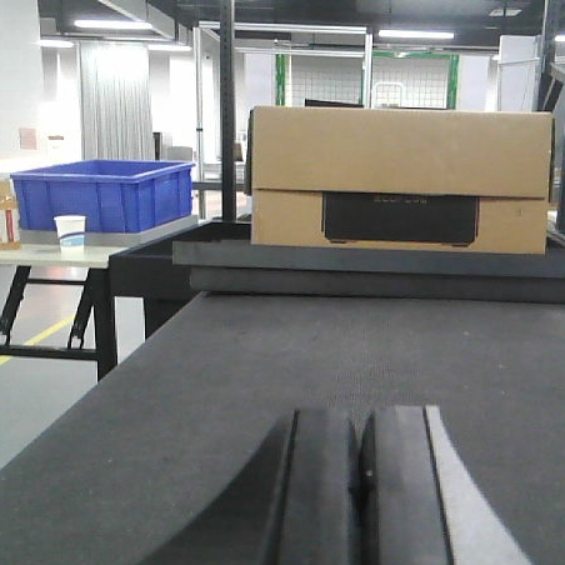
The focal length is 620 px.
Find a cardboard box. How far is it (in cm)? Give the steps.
Location: (401, 178)
Endpoints: (251, 176), (551, 183)
Span in pixels = √((551 − 251)² + (183 − 176)²) = 300 px
Real span ≈ 45.7 cm
Distance = focal length × real span / span in pixels = 620 × 45.7 / 300 = 94.4 cm
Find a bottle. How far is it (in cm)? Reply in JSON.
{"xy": [6, 211], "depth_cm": 142.9}
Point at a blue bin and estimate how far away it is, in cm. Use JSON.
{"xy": [103, 195], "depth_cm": 149.5}
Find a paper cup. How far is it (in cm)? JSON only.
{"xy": [70, 231], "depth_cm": 142.7}
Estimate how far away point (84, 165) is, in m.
1.83
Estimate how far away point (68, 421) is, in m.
0.54
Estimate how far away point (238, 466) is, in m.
0.47
